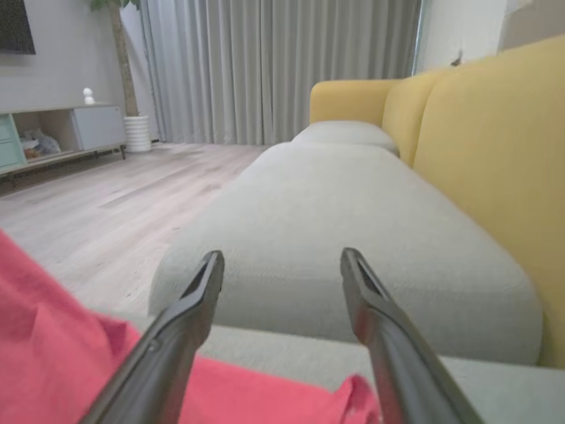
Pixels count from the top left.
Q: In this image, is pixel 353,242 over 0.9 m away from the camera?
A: Nope
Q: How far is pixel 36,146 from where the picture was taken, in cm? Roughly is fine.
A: Pixel 36,146 sits about 210 cm away.
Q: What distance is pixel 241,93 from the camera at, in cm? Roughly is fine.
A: That's 346 cm.
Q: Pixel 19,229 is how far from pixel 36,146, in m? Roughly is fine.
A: I get 1.13 m.
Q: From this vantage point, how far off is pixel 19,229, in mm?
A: About 1307 mm from the camera.
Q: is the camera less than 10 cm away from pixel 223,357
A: Nope
